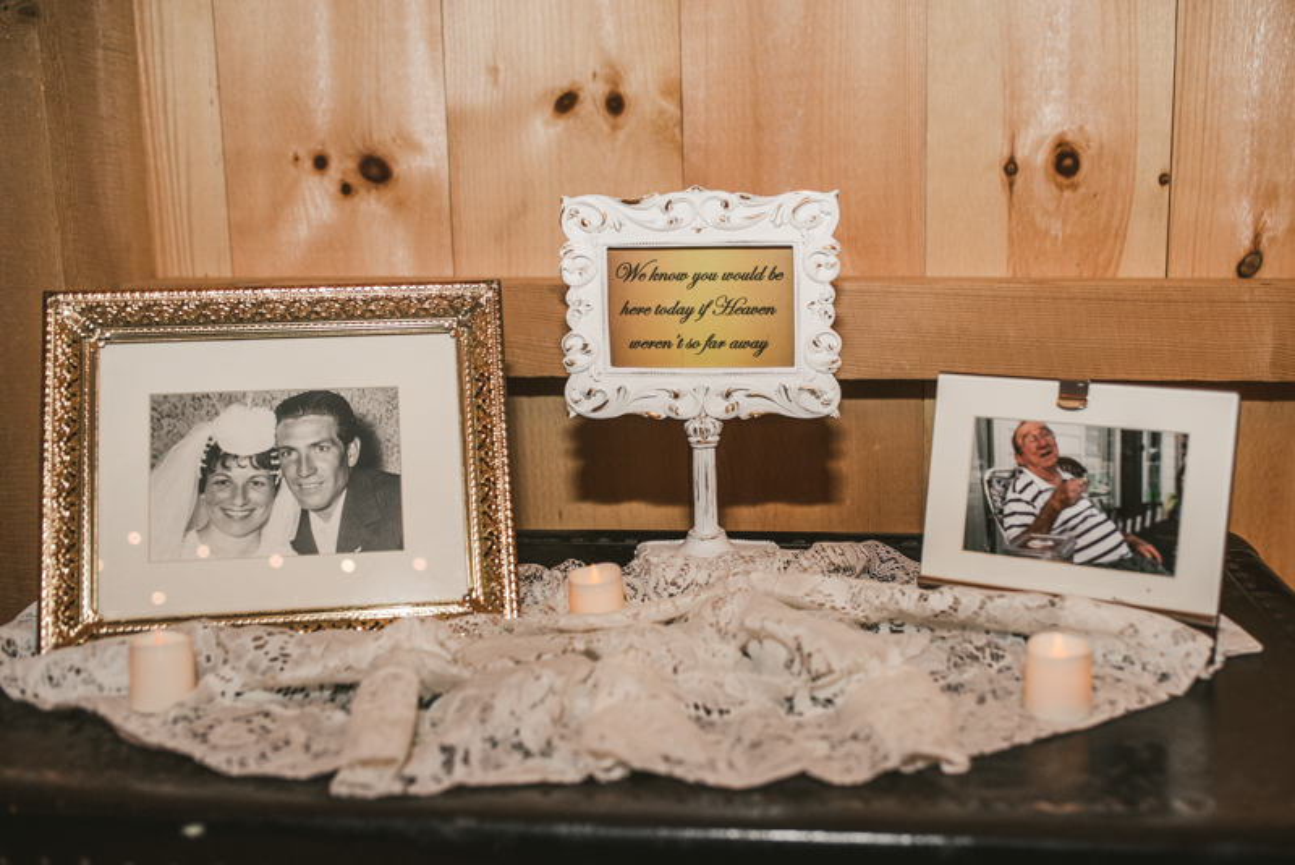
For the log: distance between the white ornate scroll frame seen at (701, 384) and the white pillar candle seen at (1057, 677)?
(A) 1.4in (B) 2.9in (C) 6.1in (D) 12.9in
D
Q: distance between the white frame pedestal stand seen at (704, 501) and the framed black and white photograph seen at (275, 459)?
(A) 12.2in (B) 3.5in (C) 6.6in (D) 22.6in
A
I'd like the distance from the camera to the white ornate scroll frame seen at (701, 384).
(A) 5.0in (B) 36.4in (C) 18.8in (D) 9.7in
B
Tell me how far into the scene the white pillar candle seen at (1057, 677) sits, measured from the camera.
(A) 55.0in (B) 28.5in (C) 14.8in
B
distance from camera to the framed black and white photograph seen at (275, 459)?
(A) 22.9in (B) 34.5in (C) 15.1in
B
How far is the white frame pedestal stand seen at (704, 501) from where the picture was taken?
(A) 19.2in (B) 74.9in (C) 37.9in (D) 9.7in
C
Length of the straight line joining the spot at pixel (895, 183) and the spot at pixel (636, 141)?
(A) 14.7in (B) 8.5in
B
